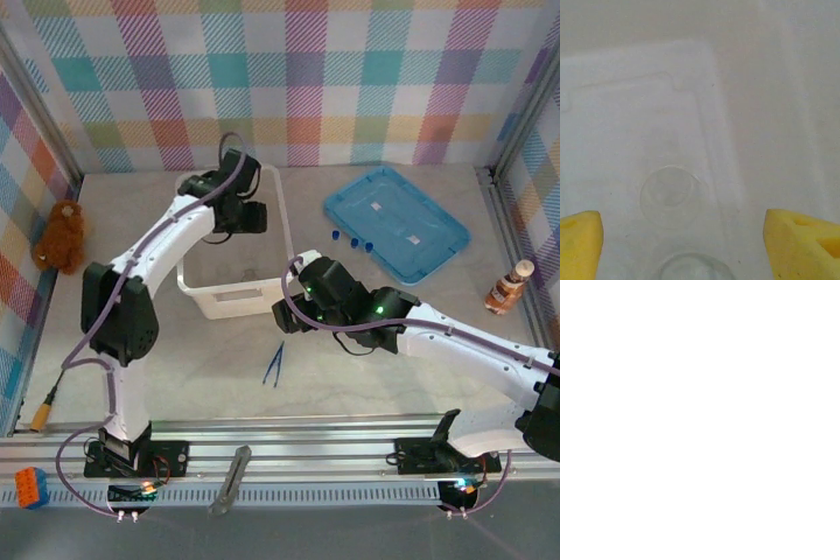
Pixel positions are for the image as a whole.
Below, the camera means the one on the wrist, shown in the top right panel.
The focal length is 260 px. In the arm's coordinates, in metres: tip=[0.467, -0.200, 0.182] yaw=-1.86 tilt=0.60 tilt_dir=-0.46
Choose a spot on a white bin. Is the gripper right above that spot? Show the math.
White bin: at (792, 96)
Spot straight below the gripper: (661, 184)
Offset right in the picture ≈ 0.067 m
Offset up in the picture ≈ 0.058 m
Picture right, in the arm's axes = (cos(yaw), sin(yaw)) = (cos(-1.86), sin(-1.86)) = (-0.285, -0.958)
Picture up, in the arm's axes = (-sin(yaw), cos(yaw)) = (0.958, -0.285)
Move = offset right × picture right + offset up × picture up = 0.067 × (-0.285, -0.958) + 0.058 × (0.958, -0.285) = (0.036, -0.081) m
Target = tip + move = (0.467, -0.200) + (0.036, -0.081) = (0.503, -0.281) m
Distance to move = √(0.036² + (-0.081)²) = 0.089 m
Lined up (within 0.02 m)? 0.089 ≥ 0.02, so no
